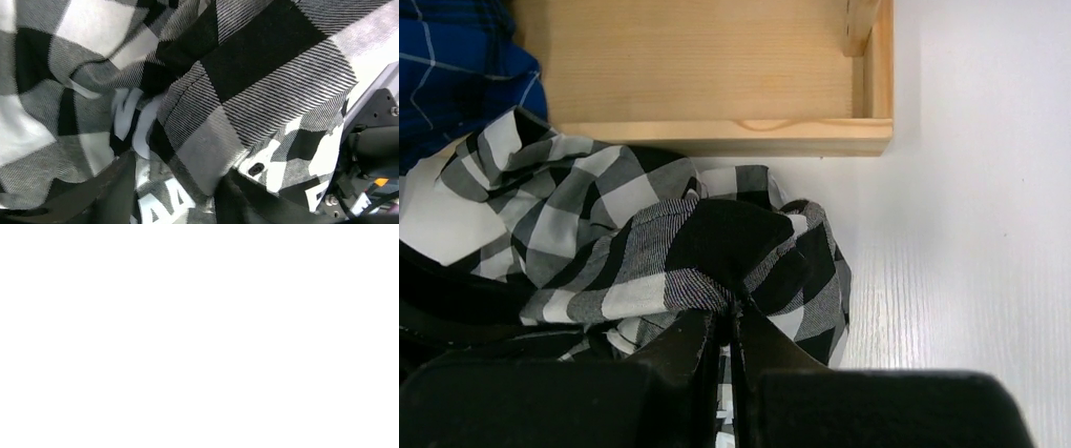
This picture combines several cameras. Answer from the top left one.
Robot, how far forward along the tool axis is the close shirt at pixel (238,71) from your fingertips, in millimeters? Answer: 13
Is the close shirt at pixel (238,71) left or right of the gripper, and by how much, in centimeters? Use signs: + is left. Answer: -2.9
